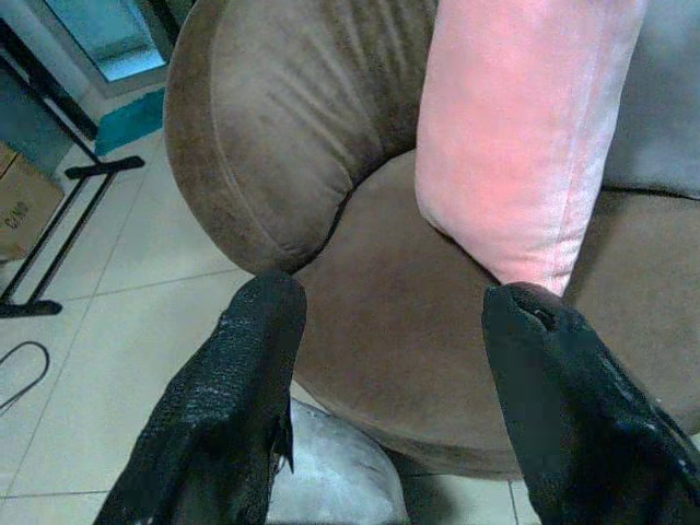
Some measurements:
camera to point (334, 230) distance pls
Report lengths in centimetres. Roughly 71.4 cm from the viewpoint.
Straight-line distance, point (630, 229) to point (266, 46), in centimetres? Somewhere around 52.3 cm.
What's the depth to point (592, 23), in centimetres? It's about 34.0 cm away.
Of point (325, 116) and point (517, 74), which sits deeper in the scene? Point (325, 116) sits farther back.
Camera distance of point (491, 272), in centimetres? 50.7 cm.
How far is point (266, 46) from where the picture was taken, in centimetres? 59.8 cm.
What's the z-distance of point (630, 229) from the camera, in centimetres? Close to 53.8 cm.
